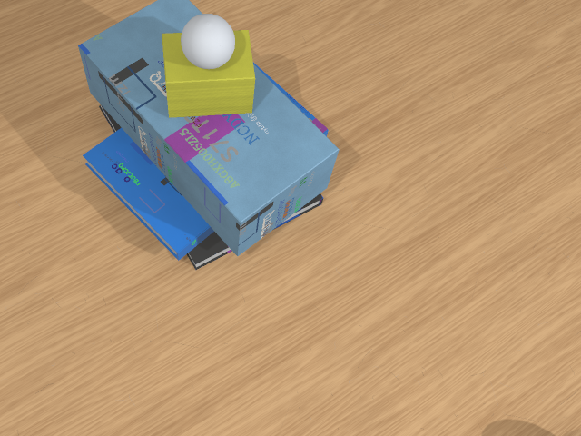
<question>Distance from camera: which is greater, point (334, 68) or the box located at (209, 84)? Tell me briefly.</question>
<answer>Looks like point (334, 68).</answer>
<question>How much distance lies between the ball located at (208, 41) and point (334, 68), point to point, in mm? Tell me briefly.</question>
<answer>That's roughly 273 millimeters.</answer>
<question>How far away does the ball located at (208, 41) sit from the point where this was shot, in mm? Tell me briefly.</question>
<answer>About 542 millimeters.</answer>
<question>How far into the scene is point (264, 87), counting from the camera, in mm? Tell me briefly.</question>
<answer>Roughly 637 millimeters from the viewpoint.</answer>
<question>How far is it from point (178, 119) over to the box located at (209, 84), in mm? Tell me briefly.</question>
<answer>About 53 millimeters.</answer>
